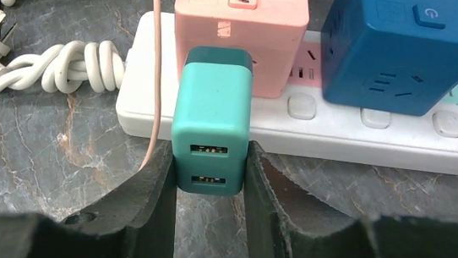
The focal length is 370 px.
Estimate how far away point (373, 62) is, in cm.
17.2
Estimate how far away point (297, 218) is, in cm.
7.2
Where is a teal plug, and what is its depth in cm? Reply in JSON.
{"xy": [210, 122], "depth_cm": 11.7}
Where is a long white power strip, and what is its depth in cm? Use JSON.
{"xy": [444, 143], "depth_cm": 19.8}
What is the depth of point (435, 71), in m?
0.170
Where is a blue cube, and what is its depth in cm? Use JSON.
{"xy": [410, 35], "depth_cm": 15.6}
